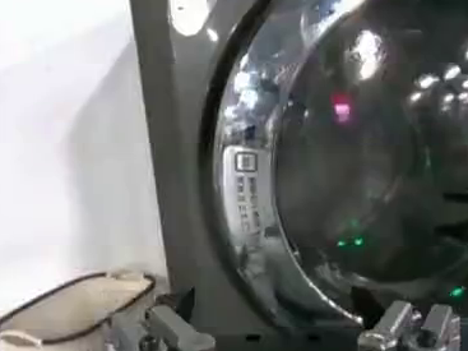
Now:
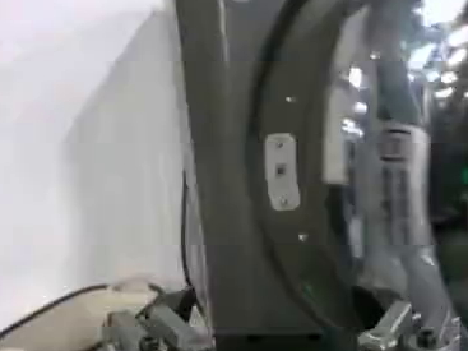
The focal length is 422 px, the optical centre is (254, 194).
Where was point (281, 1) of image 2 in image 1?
[225, 33]
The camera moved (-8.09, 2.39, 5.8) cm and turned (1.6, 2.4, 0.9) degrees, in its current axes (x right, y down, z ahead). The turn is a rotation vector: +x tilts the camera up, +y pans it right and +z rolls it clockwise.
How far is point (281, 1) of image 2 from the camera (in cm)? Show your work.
In image 1: (225, 33)
Lens distortion: small
With the camera's turn undone = (225, 33) rotated by (-1.6, -2.4, -0.9) degrees = (205, 46)
Shift in x = 205 - 281 = -76 px
Pixels from centre = 205 - 254 = -49 px
Depth = (focal length * move right - pixels from centre * move ahead) / shift = (422 * (-8.09) - (-49) * 5.8) / (-76) = (-3413.98 - (-284.2)) / (-76) = -3129.78 / (-76) = 41.2 cm
